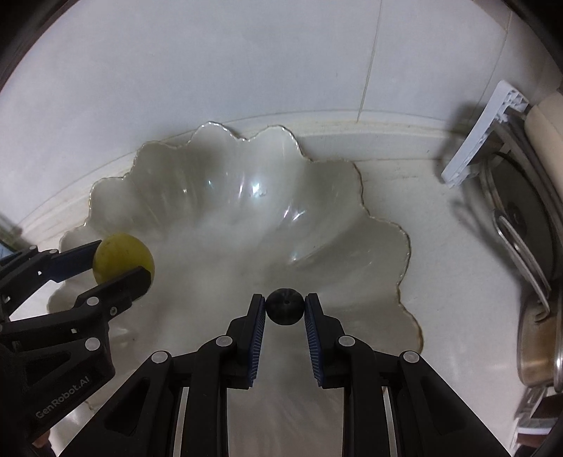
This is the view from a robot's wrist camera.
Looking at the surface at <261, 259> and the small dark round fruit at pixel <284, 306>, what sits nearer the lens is the small dark round fruit at pixel <284, 306>.
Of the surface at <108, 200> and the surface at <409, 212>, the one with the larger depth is the surface at <409, 212>.
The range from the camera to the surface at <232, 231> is 0.187 meters.
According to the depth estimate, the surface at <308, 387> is 0.135 meters from the camera.
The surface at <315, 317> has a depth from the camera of 0.095 meters.
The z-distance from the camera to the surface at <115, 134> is 0.142 meters.
